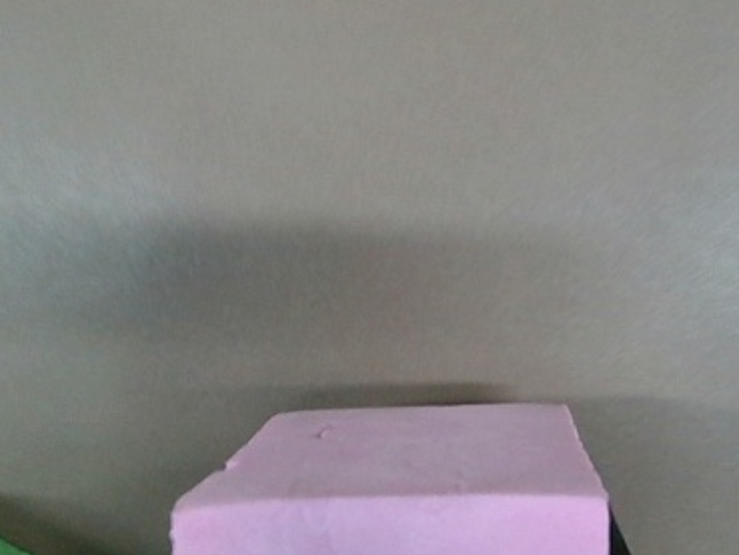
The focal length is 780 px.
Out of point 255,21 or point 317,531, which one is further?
point 255,21

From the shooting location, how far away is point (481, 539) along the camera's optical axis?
113mm

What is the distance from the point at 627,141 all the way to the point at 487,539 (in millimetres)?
121

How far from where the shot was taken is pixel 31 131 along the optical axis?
0.22 meters

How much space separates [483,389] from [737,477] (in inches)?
2.73

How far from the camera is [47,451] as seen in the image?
0.23 m

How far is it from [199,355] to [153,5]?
0.317 feet

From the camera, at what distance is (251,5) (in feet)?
0.70

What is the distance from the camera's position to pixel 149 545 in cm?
22.0

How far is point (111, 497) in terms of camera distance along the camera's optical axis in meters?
0.22

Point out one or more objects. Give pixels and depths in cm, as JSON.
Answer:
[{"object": "light pink block", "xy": [397, 513], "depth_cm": 11.5}]

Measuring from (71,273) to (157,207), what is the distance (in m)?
0.03

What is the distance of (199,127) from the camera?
0.708ft

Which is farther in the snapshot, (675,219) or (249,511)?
(675,219)

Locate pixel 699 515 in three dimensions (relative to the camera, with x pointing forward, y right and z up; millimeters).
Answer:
(193, 85, -62)

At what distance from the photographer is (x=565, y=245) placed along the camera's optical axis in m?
0.20

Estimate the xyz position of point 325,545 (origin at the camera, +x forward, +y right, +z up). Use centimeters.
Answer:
(11.7, -0.6, -3.9)
